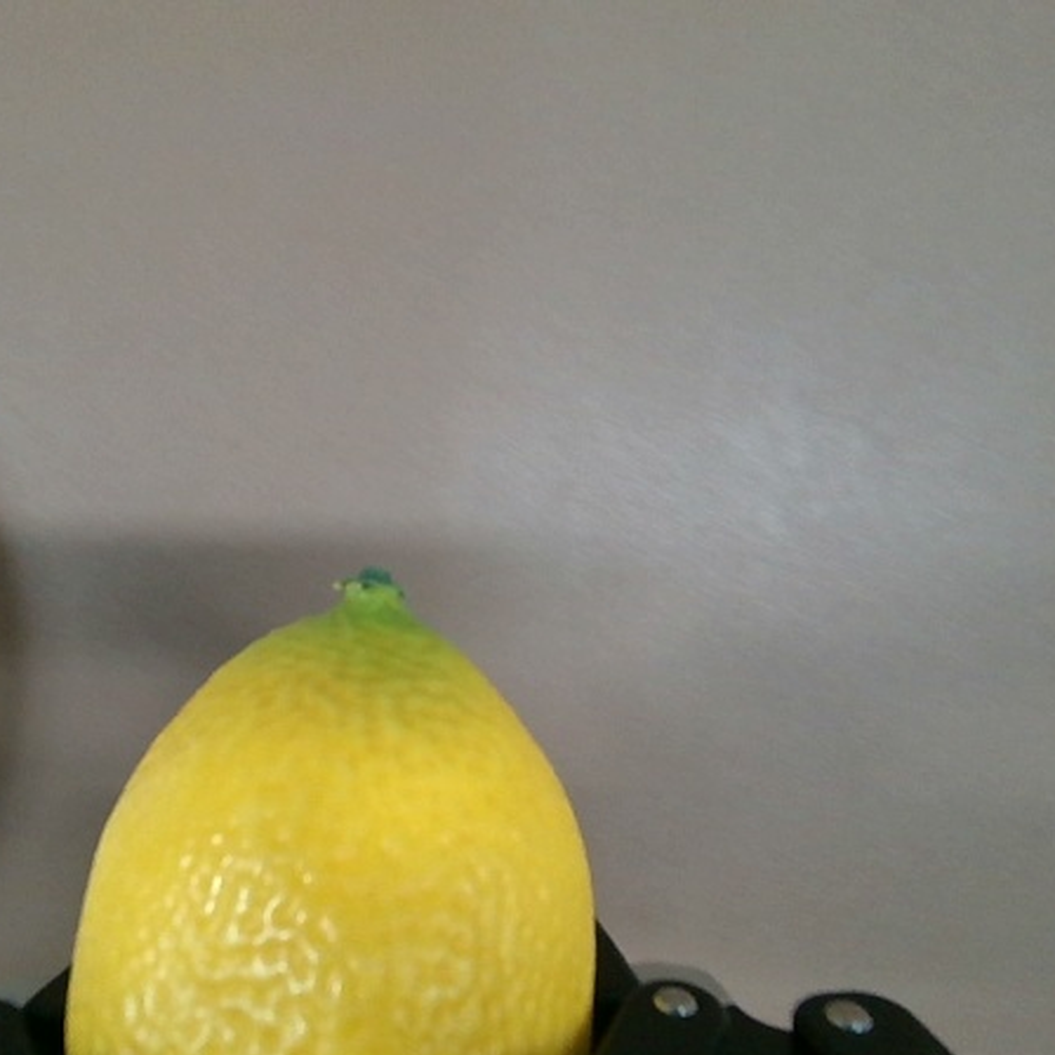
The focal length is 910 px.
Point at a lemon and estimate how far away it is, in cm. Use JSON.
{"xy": [335, 936], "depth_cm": 8.9}
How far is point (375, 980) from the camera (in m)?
0.09
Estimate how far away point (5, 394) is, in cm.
24.2
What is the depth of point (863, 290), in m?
0.23
